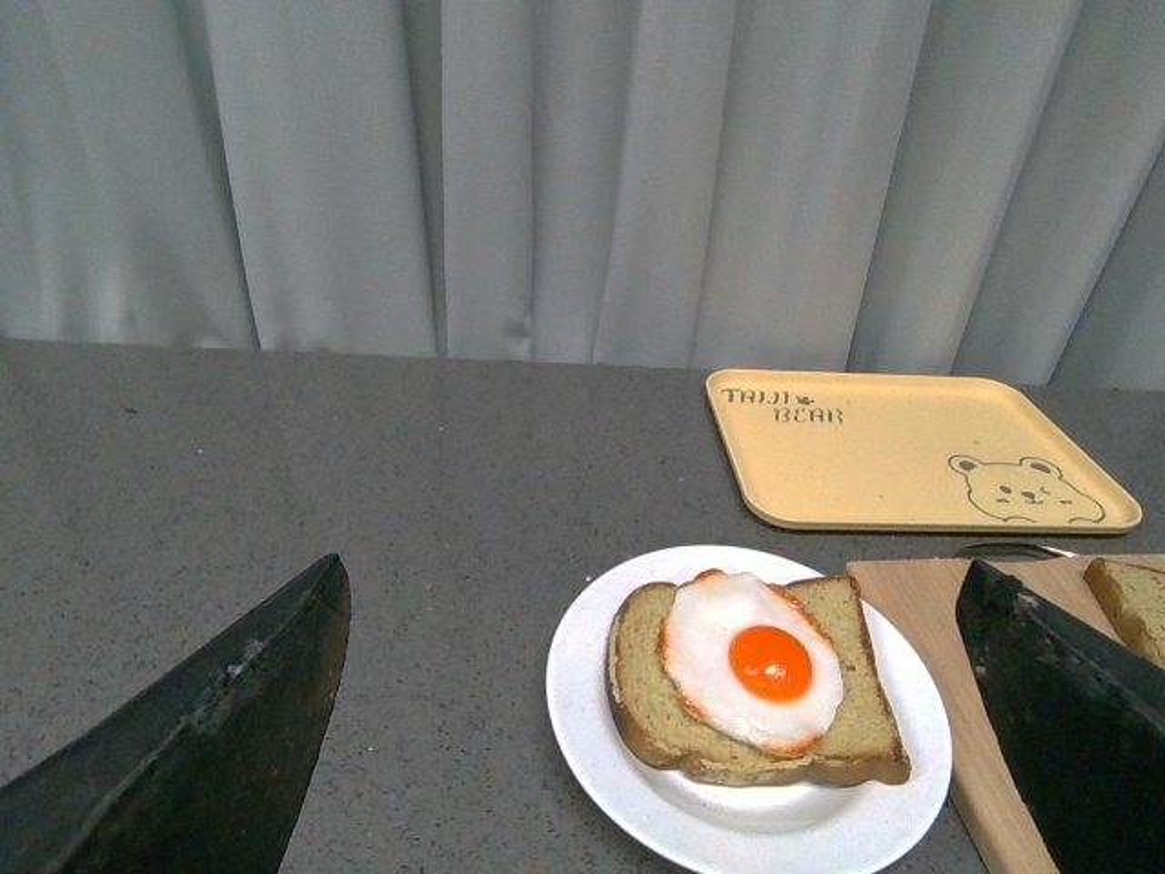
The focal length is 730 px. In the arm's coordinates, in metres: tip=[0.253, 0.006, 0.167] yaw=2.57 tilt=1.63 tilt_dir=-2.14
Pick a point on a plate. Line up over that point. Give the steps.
Plate: at (601, 727)
Where the gripper would land: below the picture
Gap right in the picture ≈ 0.007 m
Gap up in the picture ≈ 0.174 m
Picture right, in the arm's axes = (cos(yaw), sin(yaw)) = (cos(2.57), sin(2.57)) = (-0.841, 0.541)
Picture up, in the arm's axes = (-sin(yaw), cos(yaw)) = (-0.541, -0.841)
Move = gap right × picture right + gap up × picture up = 0.007 × (-0.841, 0.541) + 0.174 × (-0.541, -0.841) = (-0.100, -0.143) m
Target = tip + move = (0.253, 0.006) + (-0.100, -0.143) = (0.153, -0.137) m
Length of the move = √((-0.100)² + (-0.143)²) = 0.174 m
Lined up before moving (within 0.02 m)? 0.174 ≥ 0.02, so no
